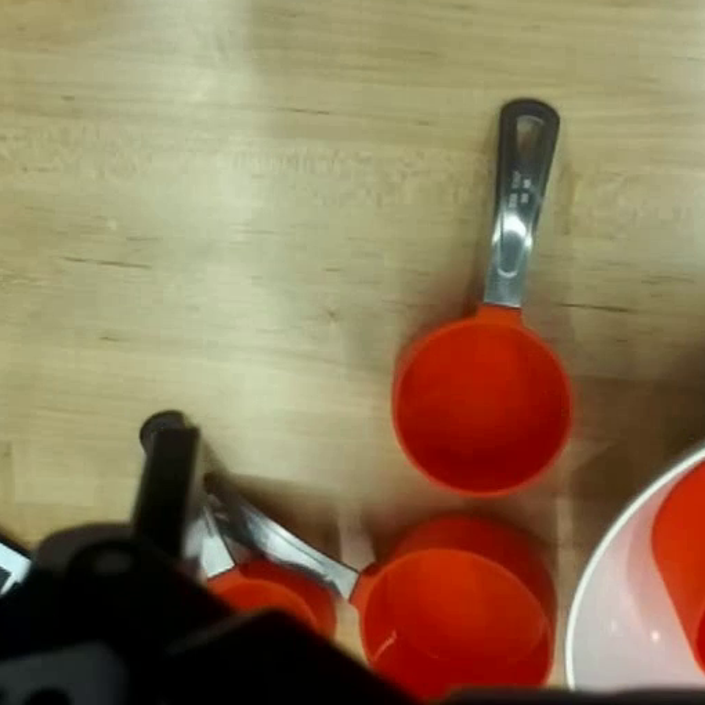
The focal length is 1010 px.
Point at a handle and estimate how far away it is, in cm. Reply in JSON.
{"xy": [525, 118], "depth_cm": 34.6}
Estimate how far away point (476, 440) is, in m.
0.36
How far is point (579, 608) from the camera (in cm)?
33.3
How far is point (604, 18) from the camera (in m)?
0.34
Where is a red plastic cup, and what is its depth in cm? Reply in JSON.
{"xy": [483, 387], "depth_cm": 35.9}
